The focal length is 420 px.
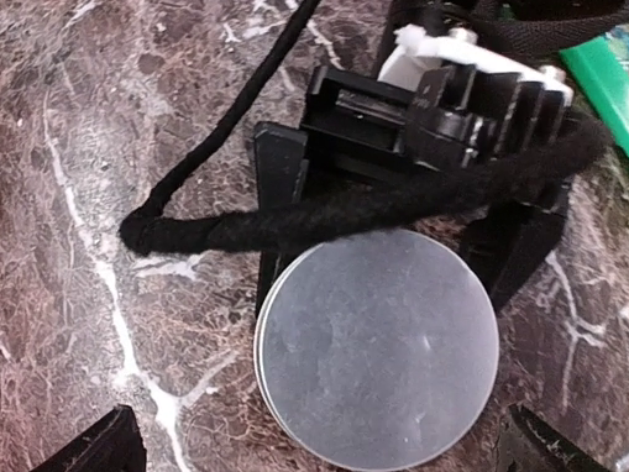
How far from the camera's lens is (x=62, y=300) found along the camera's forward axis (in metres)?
0.186

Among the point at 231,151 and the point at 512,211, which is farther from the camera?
the point at 231,151

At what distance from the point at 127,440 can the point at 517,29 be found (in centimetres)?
17.1

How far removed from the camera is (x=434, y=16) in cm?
15.4

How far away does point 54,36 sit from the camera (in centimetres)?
22.3

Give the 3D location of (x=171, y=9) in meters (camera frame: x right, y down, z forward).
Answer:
(-0.092, -0.144, 0.234)

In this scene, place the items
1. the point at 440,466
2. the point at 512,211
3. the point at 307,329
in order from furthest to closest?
1. the point at 440,466
2. the point at 512,211
3. the point at 307,329

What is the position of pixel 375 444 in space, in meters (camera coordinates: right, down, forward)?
(0.019, 0.066, 0.122)

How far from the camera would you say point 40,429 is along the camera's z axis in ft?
0.551

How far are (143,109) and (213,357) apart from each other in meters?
0.138

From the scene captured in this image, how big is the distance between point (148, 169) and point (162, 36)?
0.090m

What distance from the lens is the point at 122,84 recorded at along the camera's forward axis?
8.57 inches

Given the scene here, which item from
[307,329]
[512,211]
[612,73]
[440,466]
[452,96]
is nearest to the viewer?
[452,96]

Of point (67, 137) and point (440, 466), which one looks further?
point (67, 137)

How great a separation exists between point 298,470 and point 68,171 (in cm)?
19.3

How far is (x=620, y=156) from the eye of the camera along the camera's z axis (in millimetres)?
239

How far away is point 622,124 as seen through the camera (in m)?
0.207

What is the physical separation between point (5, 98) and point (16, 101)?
0.011m

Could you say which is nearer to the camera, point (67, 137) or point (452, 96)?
point (452, 96)

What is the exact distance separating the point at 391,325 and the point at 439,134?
0.074 metres

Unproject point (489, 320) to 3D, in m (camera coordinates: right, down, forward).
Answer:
(0.061, 0.030, 0.138)

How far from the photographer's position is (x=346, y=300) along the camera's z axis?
134mm

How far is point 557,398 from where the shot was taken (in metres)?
0.196
